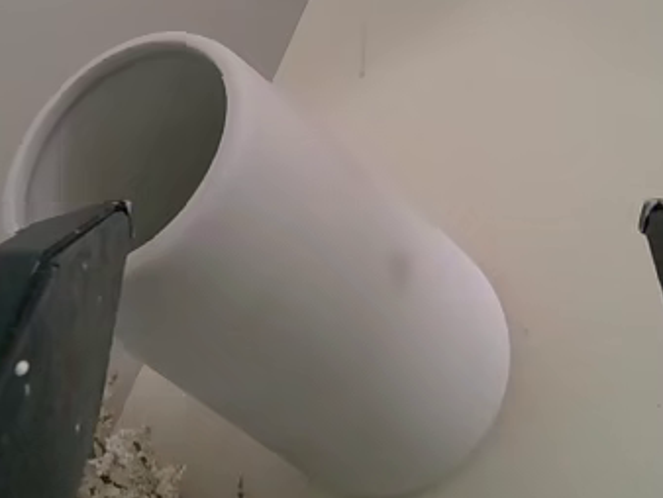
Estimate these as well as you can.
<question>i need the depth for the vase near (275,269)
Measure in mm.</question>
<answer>161</answer>
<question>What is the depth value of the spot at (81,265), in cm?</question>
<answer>8.4</answer>
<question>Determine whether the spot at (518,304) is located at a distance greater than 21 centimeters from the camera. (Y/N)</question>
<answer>Y</answer>
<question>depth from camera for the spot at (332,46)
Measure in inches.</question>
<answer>14.1</answer>
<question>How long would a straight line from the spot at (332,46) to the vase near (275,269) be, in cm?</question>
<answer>22.1</answer>
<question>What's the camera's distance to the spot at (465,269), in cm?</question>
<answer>23.6</answer>
